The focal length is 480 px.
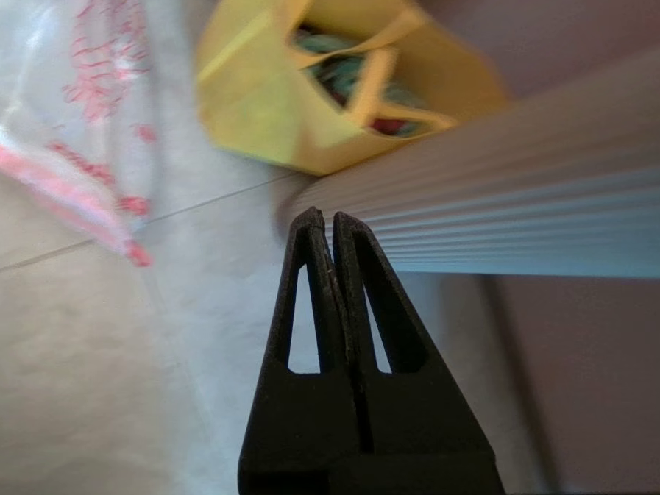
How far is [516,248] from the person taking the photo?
1.166ft

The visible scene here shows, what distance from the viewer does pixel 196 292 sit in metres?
0.72

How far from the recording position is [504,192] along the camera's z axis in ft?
1.08

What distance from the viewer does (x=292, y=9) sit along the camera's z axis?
0.48 metres

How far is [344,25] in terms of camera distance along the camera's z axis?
0.53 meters

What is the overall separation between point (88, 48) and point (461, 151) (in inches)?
18.90

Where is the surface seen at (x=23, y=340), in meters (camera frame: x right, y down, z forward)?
(-0.421, 0.128, 0.611)

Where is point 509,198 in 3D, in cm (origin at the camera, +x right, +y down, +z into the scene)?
(12.0, -3.3, 32.8)

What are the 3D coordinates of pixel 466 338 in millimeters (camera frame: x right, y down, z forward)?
(255, 173, 917)

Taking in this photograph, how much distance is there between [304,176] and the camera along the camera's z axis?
78.9cm

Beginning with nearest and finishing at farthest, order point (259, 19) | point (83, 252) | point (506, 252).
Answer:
1. point (506, 252)
2. point (259, 19)
3. point (83, 252)

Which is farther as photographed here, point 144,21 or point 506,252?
point 144,21

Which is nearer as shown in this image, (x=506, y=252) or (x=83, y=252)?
(x=506, y=252)

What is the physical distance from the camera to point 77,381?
637 mm

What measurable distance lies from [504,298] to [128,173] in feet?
2.27

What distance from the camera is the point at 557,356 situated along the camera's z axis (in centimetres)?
83.8

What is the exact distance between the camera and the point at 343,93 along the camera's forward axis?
54.0cm

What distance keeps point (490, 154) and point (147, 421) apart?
23.64 inches

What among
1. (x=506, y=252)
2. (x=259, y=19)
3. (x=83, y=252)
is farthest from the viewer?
(x=83, y=252)

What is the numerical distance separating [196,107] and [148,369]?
0.40m

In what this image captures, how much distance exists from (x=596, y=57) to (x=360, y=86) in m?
0.35

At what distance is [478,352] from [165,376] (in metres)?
0.58
